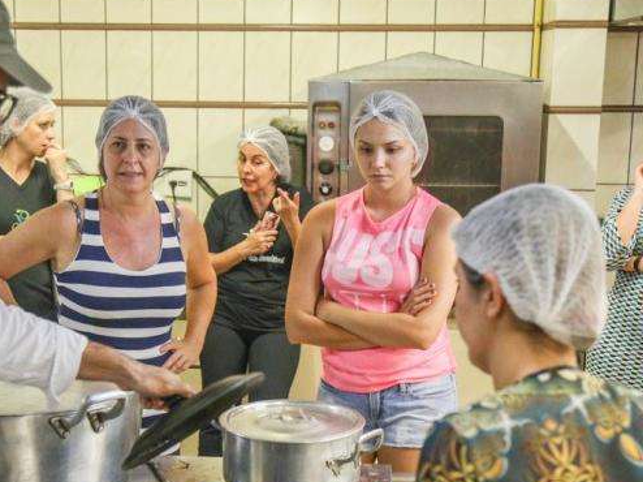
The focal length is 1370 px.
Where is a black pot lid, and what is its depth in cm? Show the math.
Pixel: (190, 416)
Edge pixels: (123, 463), (259, 371)
Size in pixels = √((259 − 123)² + (463 − 371)²) = 164 px
Physical size ≈ 30.0 cm
Distance = focal length × physical size / size in pixels = 1370 × 30.0 / 164 = 250.6 cm
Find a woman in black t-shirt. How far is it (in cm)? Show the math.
Pixel: (254, 272)
Edge pixels: (218, 455), (267, 127)
Size in pixels = √((267 − 218)² + (455 − 127)²) = 332 px
Physical size ≈ 110.3 cm
Distance = focal length × physical size / size in pixels = 1370 × 110.3 / 332 = 455.2 cm
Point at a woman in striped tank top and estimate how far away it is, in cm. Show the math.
Pixel: (120, 249)
Edge pixels: (104, 111), (141, 361)
Size in pixels = √((141 − 104)² + (361 − 111)²) = 253 px
Physical size ≈ 61.8 cm
Distance = focal length × physical size / size in pixels = 1370 × 61.8 / 253 = 334.6 cm
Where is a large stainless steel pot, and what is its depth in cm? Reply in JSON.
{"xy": [50, 446], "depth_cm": 260.5}
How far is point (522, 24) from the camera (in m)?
5.102
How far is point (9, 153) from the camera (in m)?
4.386
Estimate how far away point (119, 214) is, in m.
3.389
